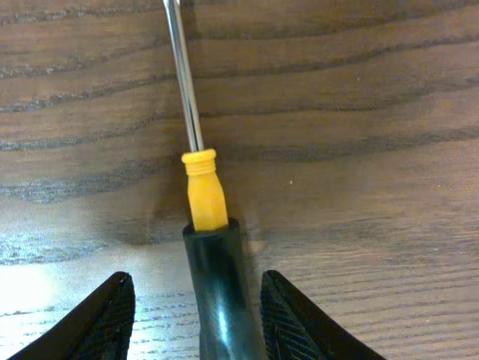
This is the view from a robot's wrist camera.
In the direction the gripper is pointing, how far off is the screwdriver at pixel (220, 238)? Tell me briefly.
Approximately 0.8 cm.

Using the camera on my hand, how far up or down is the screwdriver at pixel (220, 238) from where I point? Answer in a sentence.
You need 1.5 cm up.

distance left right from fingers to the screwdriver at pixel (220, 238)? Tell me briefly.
Just about 0.9 cm right.

